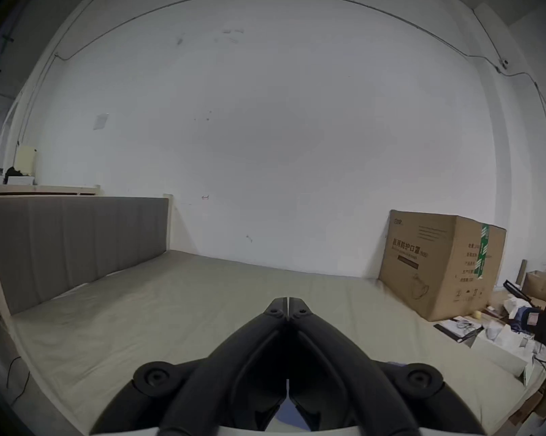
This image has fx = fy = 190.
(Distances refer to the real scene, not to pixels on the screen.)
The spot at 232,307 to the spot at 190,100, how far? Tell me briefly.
It's about 55.1 inches.
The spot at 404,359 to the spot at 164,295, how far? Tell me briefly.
It's about 34.8 inches.
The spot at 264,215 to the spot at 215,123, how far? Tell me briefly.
It's about 28.6 inches.
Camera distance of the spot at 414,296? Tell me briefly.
Looks like 29.3 inches.
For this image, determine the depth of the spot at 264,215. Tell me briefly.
47.9 inches.
